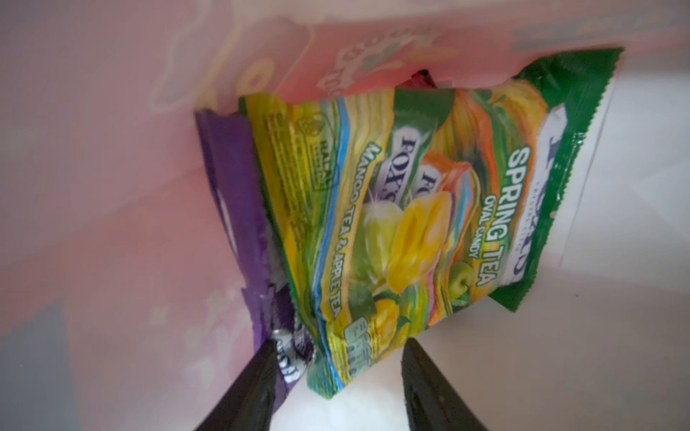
The green packet located at (415,183) sits 0.083 m from the camera.
The lateral move that lines the hand up with the purple foil packet located at (248,205) is 0.025 m to the left.
In the left-right direction, the green packet located at (415,183) is displaced from the claw by 0.025 m to the right.
Looking through the camera, the purple foil packet located at (248,205) is about 0.064 m away.
For pointing at the purple foil packet located at (248,205), the required shift in the wrist image is up.
